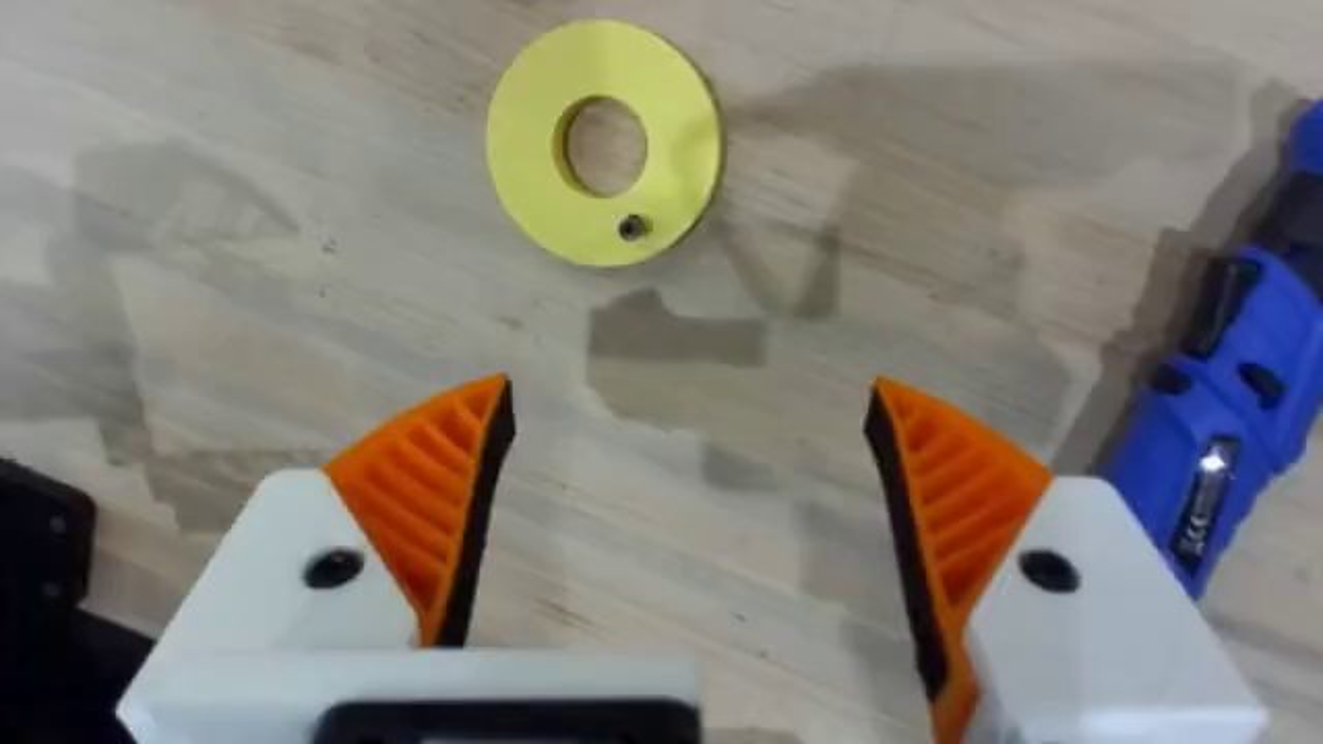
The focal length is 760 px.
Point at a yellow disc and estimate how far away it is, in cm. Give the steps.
Position in the image: (600, 58)
Edge pixels: (488, 143), (720, 143)
Span in the image = 720 − 488 = 232 px
True span ≈ 8.8 cm
Distance = focal length × true span ÷ span in the image = 760 × 8.8 ÷ 232 = 28.8 cm
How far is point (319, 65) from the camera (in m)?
0.305
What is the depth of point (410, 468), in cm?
17.5
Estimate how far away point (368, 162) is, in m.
0.313
